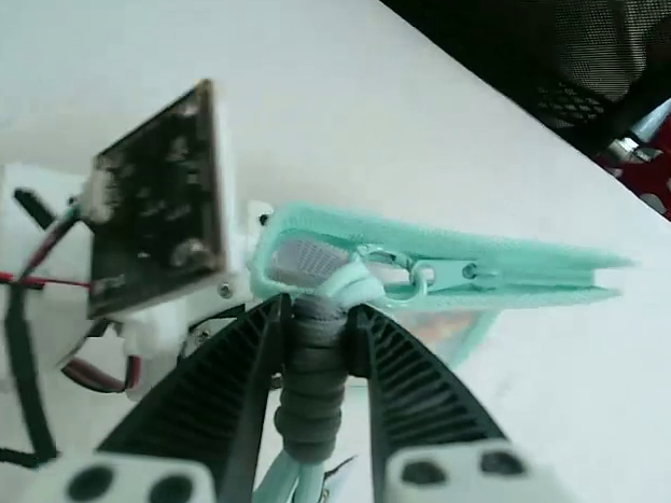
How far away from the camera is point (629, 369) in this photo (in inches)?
15.37

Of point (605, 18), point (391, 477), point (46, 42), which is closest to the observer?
point (391, 477)

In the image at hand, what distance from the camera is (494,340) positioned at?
370 millimetres

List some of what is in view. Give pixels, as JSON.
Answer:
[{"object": "zipper pull cord", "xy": [311, 363]}, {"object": "mint pouch", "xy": [451, 278]}]

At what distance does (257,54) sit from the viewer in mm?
424

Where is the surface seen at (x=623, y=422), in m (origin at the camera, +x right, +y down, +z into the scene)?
(0.220, 0.131, 0.371)

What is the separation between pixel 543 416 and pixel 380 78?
0.317m

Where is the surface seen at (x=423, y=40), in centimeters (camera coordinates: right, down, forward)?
(8.8, -21.1, 48.6)

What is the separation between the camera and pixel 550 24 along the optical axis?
0.583 m

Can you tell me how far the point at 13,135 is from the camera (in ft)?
1.110

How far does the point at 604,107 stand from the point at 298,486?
639mm

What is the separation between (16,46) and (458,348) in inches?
15.82

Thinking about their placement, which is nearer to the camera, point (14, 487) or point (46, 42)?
point (14, 487)

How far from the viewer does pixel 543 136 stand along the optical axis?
0.477m

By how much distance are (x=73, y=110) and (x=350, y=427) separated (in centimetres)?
30.0

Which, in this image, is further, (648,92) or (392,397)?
(648,92)

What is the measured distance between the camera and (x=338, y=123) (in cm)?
41.6

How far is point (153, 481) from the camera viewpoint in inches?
2.88
